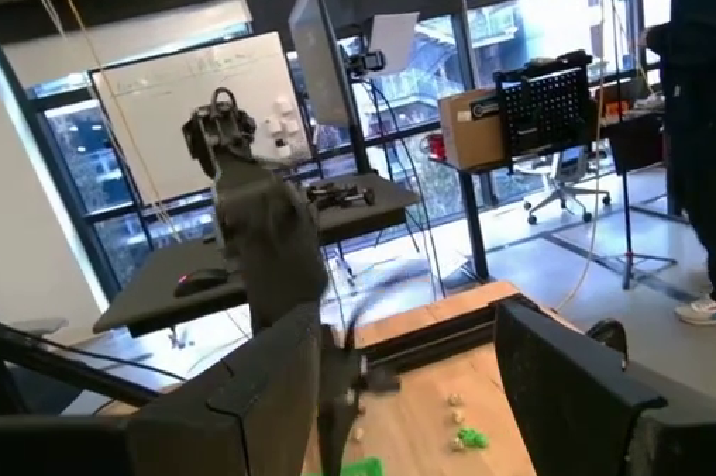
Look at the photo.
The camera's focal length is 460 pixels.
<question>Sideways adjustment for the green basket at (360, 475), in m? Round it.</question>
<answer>0.02 left</answer>
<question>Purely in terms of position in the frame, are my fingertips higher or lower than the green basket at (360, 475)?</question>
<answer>higher</answer>
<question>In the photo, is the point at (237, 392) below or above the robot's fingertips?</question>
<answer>below</answer>
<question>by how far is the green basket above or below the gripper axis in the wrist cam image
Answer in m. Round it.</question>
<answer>0.32 down</answer>
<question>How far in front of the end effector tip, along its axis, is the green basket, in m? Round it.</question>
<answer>0.24</answer>
